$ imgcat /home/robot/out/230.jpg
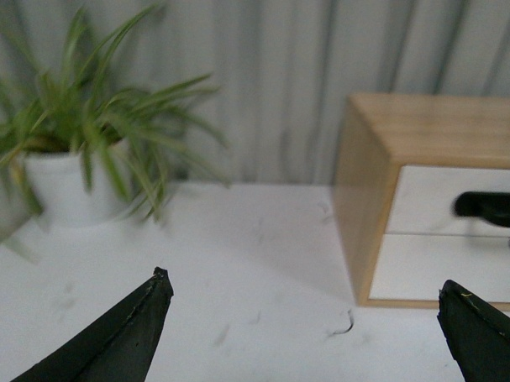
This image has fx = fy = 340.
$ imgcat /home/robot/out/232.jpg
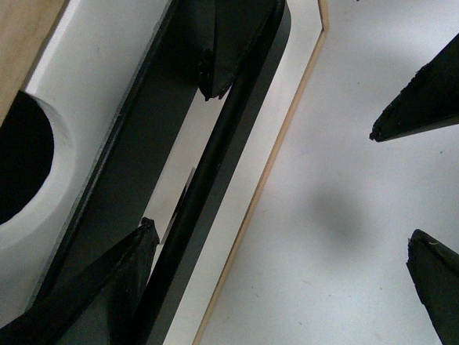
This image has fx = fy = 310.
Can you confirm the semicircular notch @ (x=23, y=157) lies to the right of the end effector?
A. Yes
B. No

B

